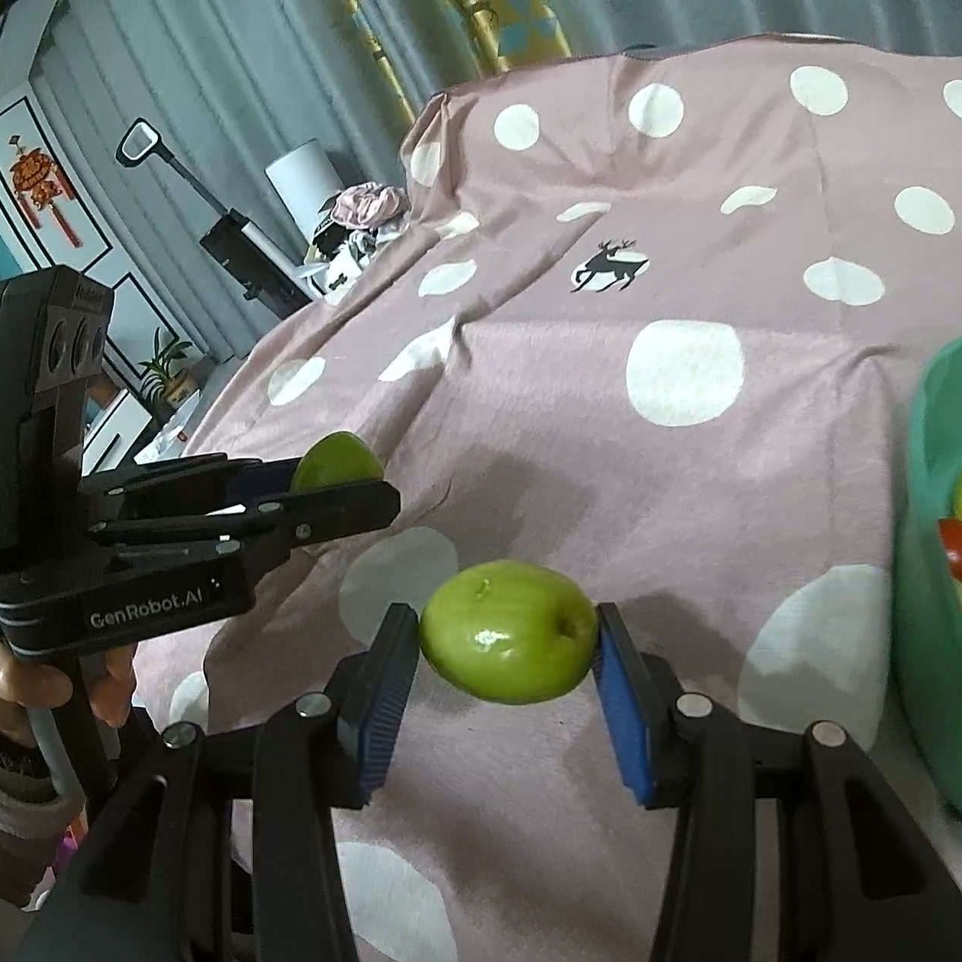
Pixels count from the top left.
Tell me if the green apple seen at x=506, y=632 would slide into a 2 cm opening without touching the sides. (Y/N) N
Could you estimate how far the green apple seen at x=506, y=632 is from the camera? About 9.8 cm from the camera.
